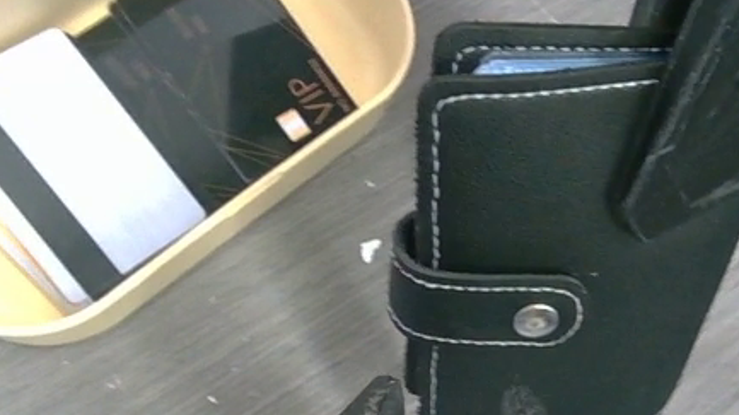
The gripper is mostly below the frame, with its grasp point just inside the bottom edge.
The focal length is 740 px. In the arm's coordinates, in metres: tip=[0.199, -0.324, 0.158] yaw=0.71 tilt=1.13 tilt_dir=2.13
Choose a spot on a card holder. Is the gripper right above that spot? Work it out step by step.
Card holder: at (548, 304)
Spot straight below the gripper: (411, 412)
Offset right in the image ≈ 0.021 m
Offset up in the image ≈ 0.020 m
Image right, in the arm's axes = (cos(yaw), sin(yaw)) = (cos(0.71), sin(0.71)) = (0.758, 0.652)
Image up, in the arm's axes = (-sin(yaw), cos(yaw)) = (-0.652, 0.758)
Move = offset right * image right + offset up * image up = 0.021 * (0.758, 0.652) + 0.020 * (-0.652, 0.758) = (0.003, 0.029) m
Target = tip + move = (0.199, -0.324) + (0.003, 0.029) = (0.202, -0.295) m
Length of the move = sqrt(0.003^2 + 0.029^2) = 0.029 m
Lined up (within 0.02 m)? 0.029 >= 0.02, so no
